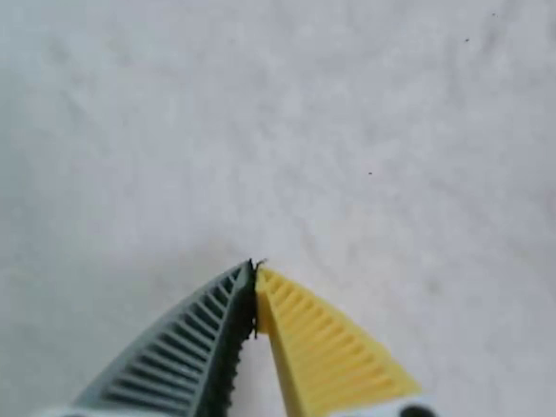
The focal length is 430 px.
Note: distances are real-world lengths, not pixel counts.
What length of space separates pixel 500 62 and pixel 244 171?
4.00 inches

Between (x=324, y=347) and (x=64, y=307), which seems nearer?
(x=324, y=347)

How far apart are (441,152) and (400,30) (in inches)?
1.95

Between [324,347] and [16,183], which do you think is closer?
[324,347]

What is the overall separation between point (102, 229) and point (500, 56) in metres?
0.157

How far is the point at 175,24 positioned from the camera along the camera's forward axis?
6.61 inches

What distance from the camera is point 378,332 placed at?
141mm

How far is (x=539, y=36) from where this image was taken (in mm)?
157

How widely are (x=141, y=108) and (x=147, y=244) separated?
51 millimetres

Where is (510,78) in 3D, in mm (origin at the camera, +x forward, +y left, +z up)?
(154, -84, 47)

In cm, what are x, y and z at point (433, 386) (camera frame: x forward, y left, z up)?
(13.7, -5.0, -5.7)

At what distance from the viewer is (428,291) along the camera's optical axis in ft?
0.467

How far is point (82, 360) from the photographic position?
0.476 feet

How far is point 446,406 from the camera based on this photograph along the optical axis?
0.135m

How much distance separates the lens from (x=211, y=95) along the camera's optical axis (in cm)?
16.1

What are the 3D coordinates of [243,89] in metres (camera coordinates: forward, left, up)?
(0.161, 0.013, 0.045)

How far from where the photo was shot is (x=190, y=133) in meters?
0.159

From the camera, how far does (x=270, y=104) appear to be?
0.159 m

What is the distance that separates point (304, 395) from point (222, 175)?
89 millimetres

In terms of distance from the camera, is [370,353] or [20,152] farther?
[20,152]

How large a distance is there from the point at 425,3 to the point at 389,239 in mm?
92
